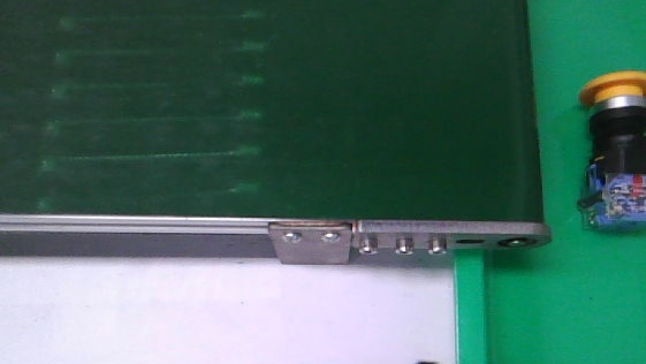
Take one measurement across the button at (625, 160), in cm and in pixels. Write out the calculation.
Physical span ≈ 7.7 cm
Opposite edges: (625, 71), (625, 226)
Span in pixels = 226 - 71 = 155 px
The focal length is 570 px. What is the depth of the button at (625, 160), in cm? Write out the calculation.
Depth = focal length * physical span / span in pixels = 570 * 7.7 / 155 = 28.3 cm
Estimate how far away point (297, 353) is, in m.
0.278
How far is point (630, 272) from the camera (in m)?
0.298
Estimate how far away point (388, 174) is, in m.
0.229
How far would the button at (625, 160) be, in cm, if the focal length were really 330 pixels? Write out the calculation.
Depth = focal length * physical span / span in pixels = 330 * 7.7 / 155 = 16.4 cm
